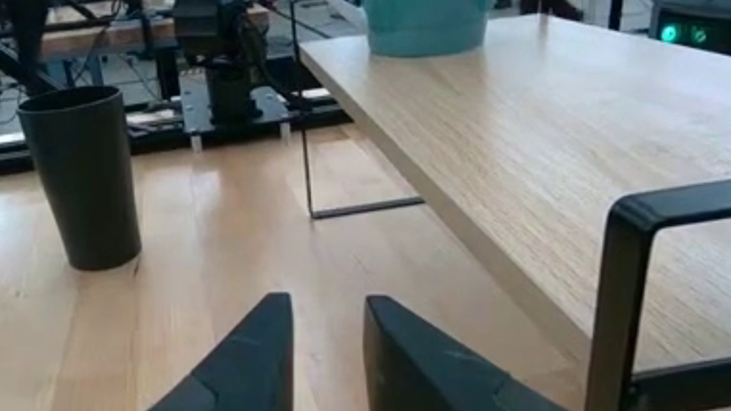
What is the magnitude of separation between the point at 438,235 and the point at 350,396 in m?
0.198

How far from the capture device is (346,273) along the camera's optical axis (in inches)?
17.64

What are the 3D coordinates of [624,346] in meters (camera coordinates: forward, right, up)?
(0.137, 0.053, -0.029)

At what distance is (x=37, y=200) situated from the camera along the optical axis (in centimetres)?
58.8

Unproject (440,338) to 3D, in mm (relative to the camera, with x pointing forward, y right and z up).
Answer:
(88, 10, -19)

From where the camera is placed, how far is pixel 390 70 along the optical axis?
38.1 cm

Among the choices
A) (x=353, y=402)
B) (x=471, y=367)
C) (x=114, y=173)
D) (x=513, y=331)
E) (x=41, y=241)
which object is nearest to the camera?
(x=471, y=367)

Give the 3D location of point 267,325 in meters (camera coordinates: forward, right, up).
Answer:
(0.089, -0.014, -0.017)

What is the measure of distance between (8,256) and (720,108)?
0.493 m

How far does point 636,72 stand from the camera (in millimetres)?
338

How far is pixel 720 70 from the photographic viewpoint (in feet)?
1.087

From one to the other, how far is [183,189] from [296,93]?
220mm

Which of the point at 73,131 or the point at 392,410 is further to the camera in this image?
the point at 73,131

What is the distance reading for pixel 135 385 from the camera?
1.105ft

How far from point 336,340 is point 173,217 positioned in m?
0.237

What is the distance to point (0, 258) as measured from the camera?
1.573 feet

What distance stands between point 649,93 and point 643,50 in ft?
0.313

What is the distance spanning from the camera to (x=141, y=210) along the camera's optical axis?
0.559 meters

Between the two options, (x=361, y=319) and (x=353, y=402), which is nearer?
(x=353, y=402)

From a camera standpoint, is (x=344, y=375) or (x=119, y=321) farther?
(x=119, y=321)

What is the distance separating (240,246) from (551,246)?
34.9cm

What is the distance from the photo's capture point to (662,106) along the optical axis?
0.279 meters

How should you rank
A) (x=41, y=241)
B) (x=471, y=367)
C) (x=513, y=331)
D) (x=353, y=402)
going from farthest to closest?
(x=41, y=241) > (x=513, y=331) > (x=353, y=402) > (x=471, y=367)
